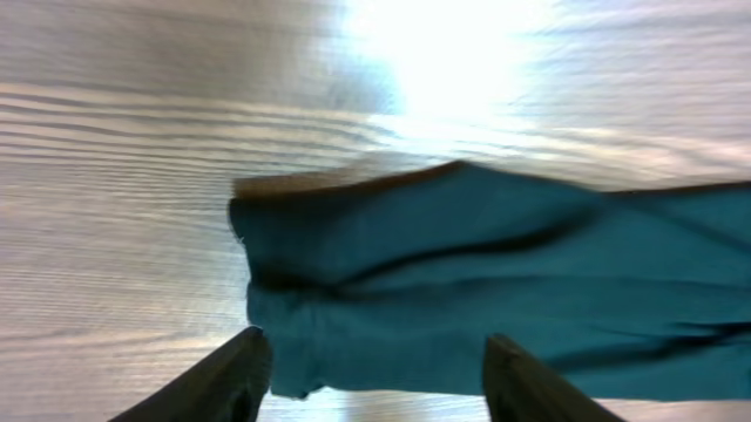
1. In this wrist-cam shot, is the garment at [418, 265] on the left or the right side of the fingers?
right
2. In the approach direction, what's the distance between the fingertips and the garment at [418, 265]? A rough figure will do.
13 cm
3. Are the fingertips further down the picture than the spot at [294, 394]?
no
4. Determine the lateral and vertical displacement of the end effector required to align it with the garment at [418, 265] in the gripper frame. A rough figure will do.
right: 3 cm, down: 7 cm
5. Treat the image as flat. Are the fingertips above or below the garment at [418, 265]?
below
